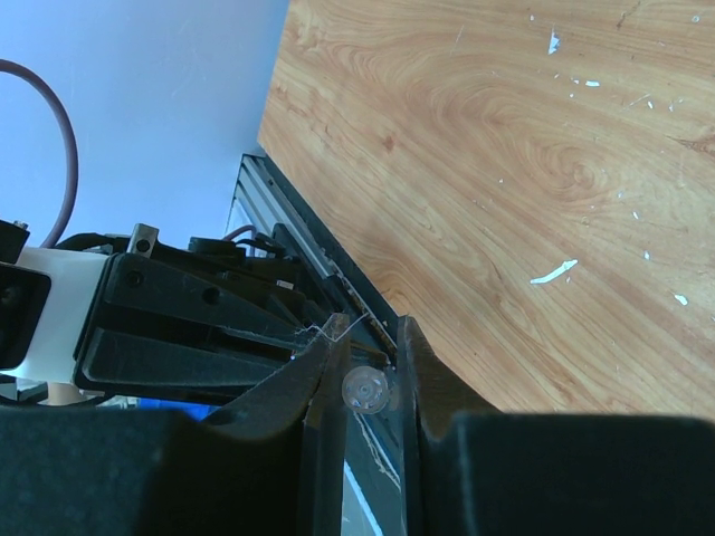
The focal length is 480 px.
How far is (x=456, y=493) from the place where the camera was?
3.4cm

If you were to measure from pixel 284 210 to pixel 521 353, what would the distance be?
40.5cm

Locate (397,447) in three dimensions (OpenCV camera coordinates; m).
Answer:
(0.032, 0.143, 0.382)

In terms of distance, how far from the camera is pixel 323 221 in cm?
52.4

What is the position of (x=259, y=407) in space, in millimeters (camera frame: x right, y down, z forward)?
(-16, 23, 80)

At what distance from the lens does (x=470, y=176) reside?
1.088 feet

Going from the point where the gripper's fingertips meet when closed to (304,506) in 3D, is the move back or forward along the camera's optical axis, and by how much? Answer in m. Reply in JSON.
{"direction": "back", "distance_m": 0.082}

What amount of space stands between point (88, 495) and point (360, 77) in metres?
0.485

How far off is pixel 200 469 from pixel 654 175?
0.246 metres

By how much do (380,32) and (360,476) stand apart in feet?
1.327

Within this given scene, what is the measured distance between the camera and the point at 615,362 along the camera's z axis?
0.233 meters

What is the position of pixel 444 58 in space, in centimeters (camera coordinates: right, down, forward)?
(6.7, -16.1, 36.3)

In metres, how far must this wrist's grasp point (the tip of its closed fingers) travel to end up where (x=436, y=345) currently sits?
0.216

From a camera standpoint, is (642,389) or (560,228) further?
(560,228)

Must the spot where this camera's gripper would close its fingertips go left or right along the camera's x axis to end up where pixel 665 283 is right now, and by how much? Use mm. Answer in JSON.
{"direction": "right", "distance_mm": 139}

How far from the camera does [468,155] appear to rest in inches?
13.16

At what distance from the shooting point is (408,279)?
0.388 metres

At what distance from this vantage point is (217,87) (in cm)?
70.2

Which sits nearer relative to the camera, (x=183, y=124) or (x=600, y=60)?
(x=600, y=60)

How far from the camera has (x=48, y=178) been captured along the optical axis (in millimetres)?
681

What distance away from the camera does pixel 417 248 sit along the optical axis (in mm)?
381

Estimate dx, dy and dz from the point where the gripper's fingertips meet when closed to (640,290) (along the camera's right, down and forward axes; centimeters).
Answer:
(13.3, -0.7, 7.5)

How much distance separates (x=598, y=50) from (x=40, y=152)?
26.96 inches

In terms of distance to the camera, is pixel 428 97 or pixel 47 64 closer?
pixel 428 97

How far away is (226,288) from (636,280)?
0.200m

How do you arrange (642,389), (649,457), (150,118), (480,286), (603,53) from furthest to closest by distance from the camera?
1. (150,118)
2. (480,286)
3. (603,53)
4. (642,389)
5. (649,457)

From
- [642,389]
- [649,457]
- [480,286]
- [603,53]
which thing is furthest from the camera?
[480,286]
